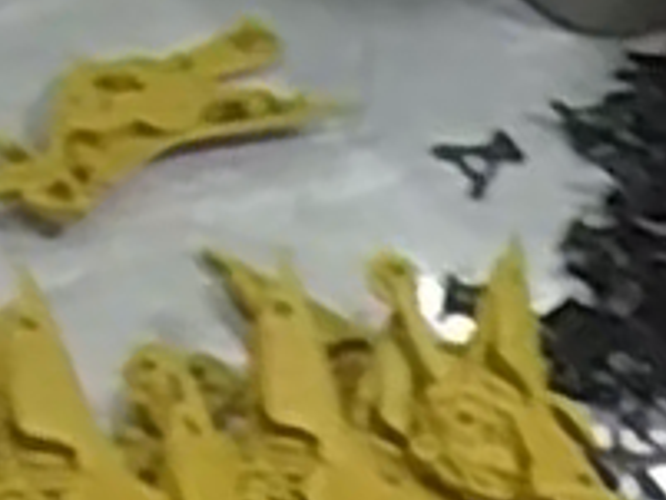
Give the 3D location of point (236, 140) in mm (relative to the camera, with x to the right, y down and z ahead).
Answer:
(-25, -29, 532)

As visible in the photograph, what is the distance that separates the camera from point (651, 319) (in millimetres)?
495

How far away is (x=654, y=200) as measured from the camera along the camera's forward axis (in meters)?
0.520

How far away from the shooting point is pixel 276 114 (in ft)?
1.761

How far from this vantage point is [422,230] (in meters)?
0.529

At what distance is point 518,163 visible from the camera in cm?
54.1

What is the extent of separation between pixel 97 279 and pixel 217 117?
56 millimetres

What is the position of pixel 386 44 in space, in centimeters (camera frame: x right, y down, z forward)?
(1.5, -5.8, 57.0)

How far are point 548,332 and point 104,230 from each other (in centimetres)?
11.6

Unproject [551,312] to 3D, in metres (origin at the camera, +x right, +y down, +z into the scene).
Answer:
(0.055, 0.016, 0.508)

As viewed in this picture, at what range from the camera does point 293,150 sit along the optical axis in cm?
53.5

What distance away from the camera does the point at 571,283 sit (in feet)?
1.690

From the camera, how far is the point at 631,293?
0.499 meters

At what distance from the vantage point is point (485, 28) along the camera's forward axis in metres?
0.568

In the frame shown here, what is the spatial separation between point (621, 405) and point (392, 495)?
0.238ft
